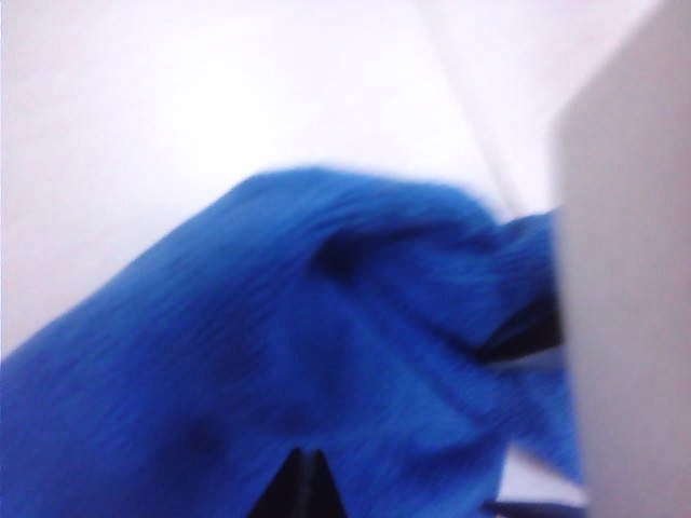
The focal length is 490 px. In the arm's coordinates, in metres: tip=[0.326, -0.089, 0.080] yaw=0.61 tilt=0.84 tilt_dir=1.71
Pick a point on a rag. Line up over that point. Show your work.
Rag: pixel (270, 356)
Going straight down, the gripper lands at: (248, 431)
Offset right in the picture ≈ 0.003 m
Offset up in the picture ≈ 0.020 m
Picture right, in the arm's axes = (cos(yaw), sin(yaw)) = (cos(0.61), sin(0.61)) = (0.820, 0.573)
Picture up, in the arm's axes = (-sin(yaw), cos(yaw)) = (-0.573, 0.820)
Move = offset right × picture right + offset up × picture up = 0.003 × (0.820, 0.573) + 0.020 × (-0.573, 0.820) = (-0.009, 0.018) m
Target = tip + move = (0.326, -0.089) + (-0.009, 0.018) = (0.317, -0.071) m
Distance to move = √((-0.009)² + 0.018²) = 0.02012 m
Lined up before the move (within 0.02 m)? 0.02012 ≥ 0.02, so no
